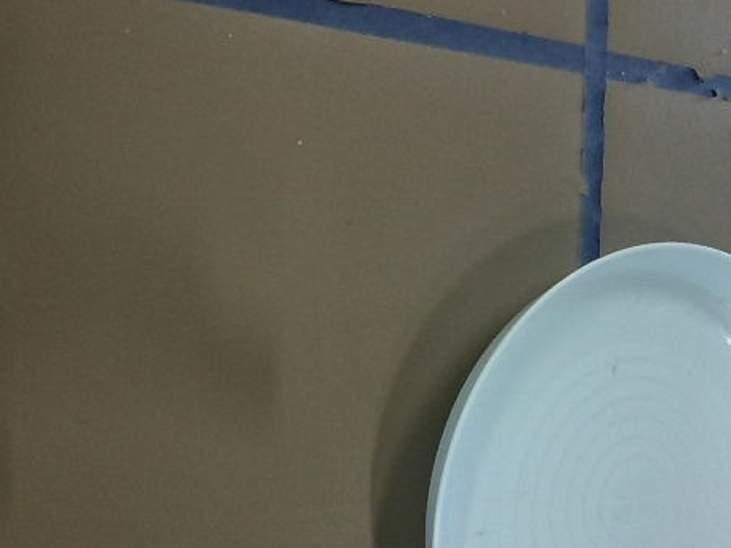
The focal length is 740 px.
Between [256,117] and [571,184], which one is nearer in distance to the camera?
[256,117]

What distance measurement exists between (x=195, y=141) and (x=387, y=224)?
0.063m

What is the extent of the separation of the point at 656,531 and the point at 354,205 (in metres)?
0.167

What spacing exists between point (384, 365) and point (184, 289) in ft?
0.217

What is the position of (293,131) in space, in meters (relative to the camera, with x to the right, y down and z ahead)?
(-0.021, -0.042, 0.220)

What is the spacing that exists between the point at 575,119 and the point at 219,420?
0.518 ft

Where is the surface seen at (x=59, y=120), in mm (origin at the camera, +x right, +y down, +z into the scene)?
(-80, -40, 195)

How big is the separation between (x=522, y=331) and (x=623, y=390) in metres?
0.058

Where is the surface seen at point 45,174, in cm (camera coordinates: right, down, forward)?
(-8.3, -2.6, 19.4)

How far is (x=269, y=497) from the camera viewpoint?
21.9cm

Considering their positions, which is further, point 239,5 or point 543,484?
point 543,484

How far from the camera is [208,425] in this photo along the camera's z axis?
0.694 ft

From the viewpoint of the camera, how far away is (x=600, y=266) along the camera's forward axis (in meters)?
0.240

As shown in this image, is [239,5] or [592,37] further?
[592,37]

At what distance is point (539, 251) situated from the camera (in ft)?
0.839

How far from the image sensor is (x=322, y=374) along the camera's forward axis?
22.5cm

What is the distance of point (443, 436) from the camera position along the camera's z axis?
230 mm

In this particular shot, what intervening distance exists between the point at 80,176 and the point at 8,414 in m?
0.064

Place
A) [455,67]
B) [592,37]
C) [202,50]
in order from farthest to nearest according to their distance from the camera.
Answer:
[592,37] > [455,67] > [202,50]

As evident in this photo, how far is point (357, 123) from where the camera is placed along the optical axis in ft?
0.749

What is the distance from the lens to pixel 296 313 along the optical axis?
8.72 inches

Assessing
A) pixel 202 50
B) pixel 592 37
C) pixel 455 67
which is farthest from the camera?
pixel 592 37

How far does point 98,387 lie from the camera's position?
0.200 metres
